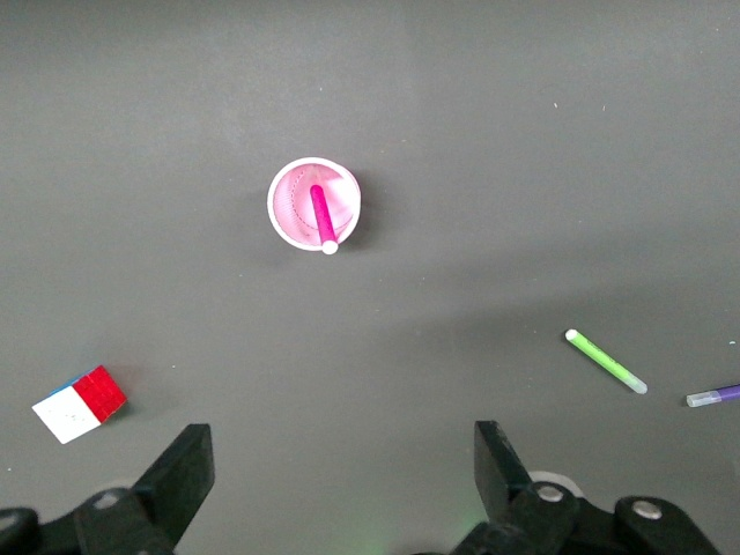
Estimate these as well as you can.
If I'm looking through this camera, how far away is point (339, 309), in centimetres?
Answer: 56.3 cm
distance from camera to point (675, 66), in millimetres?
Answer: 488 mm
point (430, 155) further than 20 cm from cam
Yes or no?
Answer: Yes
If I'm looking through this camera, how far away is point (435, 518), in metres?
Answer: 0.643 m
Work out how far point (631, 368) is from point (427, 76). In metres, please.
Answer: 0.446 m
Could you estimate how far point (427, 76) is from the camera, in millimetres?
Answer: 494 mm
